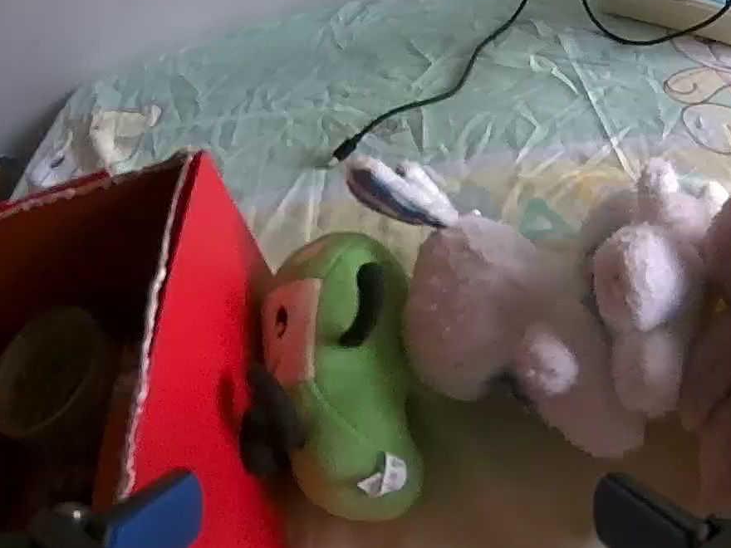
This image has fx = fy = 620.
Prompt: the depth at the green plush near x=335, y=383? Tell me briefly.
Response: 24.1 centimetres, roughly.

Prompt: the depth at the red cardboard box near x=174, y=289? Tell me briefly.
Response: 20.7 centimetres, roughly.

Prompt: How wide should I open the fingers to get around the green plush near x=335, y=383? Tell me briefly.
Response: Around 6.5 centimetres across.

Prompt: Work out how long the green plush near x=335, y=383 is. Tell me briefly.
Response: Estimated 11.8 centimetres.

